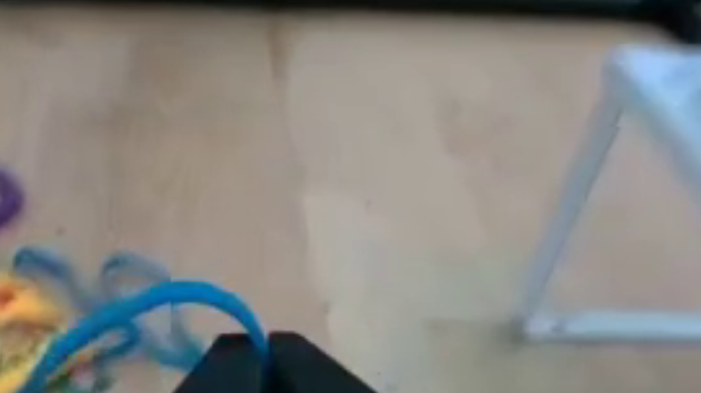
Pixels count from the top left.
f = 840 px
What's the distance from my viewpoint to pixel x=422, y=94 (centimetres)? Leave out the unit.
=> 55.8
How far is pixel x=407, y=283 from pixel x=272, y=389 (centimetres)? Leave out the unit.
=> 32.9
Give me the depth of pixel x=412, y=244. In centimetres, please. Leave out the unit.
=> 43.8
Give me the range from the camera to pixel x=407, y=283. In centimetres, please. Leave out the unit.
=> 41.5
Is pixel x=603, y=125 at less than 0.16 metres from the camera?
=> no
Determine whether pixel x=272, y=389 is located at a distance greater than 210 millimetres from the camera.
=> no
